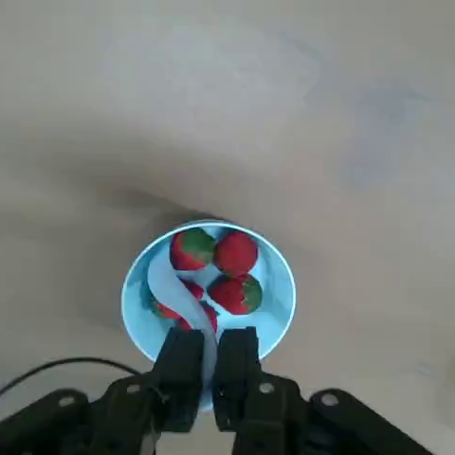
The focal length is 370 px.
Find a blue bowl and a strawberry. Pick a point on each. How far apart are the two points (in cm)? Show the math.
Blue bowl: pixel (148, 329), depth ≈ 26.3 cm
Strawberry: pixel (238, 294), depth ≈ 26.7 cm
Gap in the image plane ≈ 6.9 cm
Depth gap = 26.7 - 26.3 = 0.4 cm
Straight-line distance = √(gap in the image plane² + depth gap²) = √(6.9² + 0.4²) = 6.9 cm
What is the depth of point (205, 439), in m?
0.351
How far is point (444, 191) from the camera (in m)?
0.308
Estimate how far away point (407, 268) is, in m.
0.326
